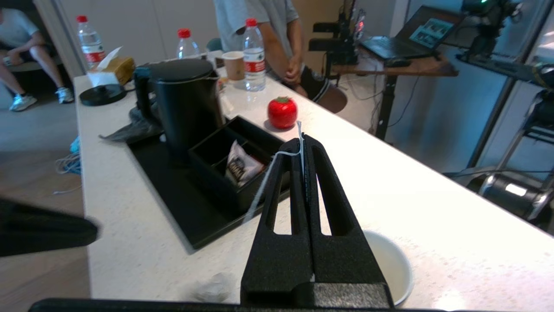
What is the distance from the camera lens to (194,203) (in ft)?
1.61

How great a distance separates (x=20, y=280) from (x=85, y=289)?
34.9 cm

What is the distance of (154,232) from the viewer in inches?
17.57

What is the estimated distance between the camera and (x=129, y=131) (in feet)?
2.25

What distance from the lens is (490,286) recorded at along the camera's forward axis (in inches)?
14.11

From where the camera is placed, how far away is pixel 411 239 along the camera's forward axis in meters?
0.42

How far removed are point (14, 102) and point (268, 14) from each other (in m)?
3.06

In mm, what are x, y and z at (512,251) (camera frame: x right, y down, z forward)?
(334, 135, 399)

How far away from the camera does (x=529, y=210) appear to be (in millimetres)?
992

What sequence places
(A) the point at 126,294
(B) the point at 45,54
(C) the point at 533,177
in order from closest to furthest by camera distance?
(A) the point at 126,294, (C) the point at 533,177, (B) the point at 45,54

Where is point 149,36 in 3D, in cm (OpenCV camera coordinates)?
(-92.2, -85.3, 196.9)

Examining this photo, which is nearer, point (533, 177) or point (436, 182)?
point (436, 182)

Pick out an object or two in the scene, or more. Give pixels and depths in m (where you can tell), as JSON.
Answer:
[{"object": "cup", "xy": [389, 264], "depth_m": 0.304}, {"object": "string", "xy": [301, 151]}, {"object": "tray", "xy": [173, 199], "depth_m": 0.502}, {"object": "kettle", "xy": [186, 104], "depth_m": 0.501}]

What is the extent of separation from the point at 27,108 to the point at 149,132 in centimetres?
317.3

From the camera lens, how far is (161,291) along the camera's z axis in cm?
36.5

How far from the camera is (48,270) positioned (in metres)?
1.33

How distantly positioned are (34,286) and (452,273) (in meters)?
1.68

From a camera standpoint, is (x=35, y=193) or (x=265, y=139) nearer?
(x=265, y=139)
